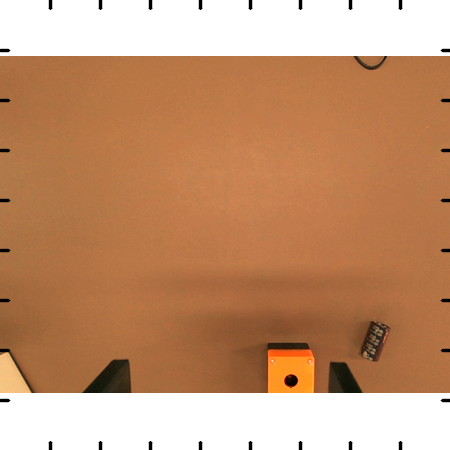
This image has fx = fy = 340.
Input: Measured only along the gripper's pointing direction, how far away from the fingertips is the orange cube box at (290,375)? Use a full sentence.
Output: Measured along the approach axis, the fingertips are short of the orange cube box at (290,375) by 36 cm.
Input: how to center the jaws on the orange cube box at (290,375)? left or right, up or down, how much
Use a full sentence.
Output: The lateral and vertical move bringing the gripper in line with the orange cube box at (290,375) is 7 cm right and 19 cm down.
